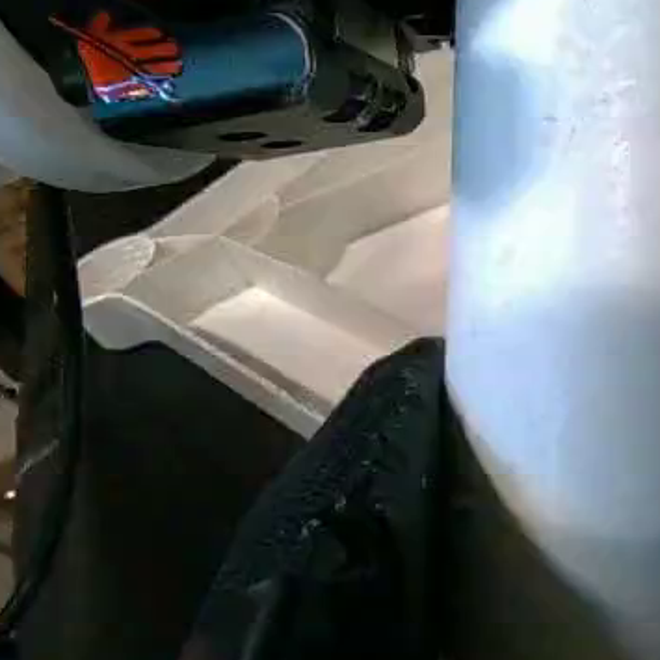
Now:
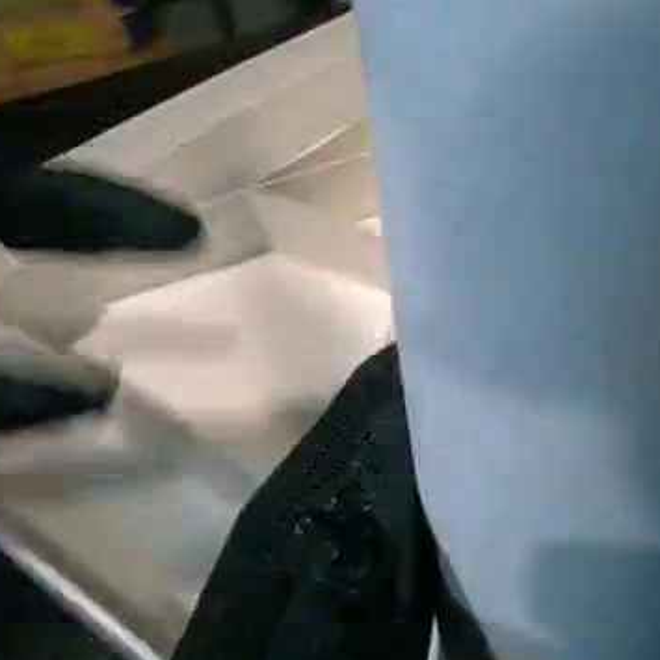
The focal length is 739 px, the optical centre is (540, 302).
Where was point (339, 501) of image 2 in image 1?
on the gripper
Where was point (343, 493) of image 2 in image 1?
on the gripper
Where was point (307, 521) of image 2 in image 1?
on the gripper
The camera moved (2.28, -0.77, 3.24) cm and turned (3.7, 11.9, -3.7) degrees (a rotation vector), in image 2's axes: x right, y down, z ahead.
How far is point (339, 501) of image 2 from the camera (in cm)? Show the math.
In image 1: it moves with the camera, so can't triangulate
Depth by eye ≈ 6.8 cm
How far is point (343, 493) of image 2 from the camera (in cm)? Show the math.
In image 1: it moves with the camera, so can't triangulate
Depth by eye ≈ 6.8 cm
